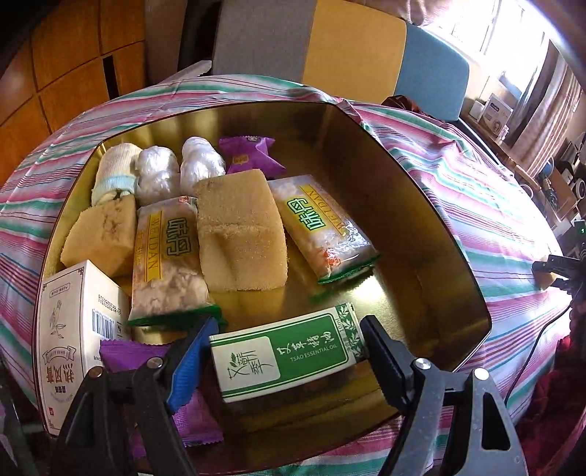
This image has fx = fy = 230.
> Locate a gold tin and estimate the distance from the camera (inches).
(421, 205), 5.8 inches
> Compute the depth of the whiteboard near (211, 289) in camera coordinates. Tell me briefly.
This photo doesn't show any whiteboard.
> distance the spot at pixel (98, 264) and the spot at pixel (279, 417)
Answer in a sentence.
Measured in 3D, the distance from the spot at pixel (98, 264) to the spot at pixel (279, 417) is 6.0 inches.
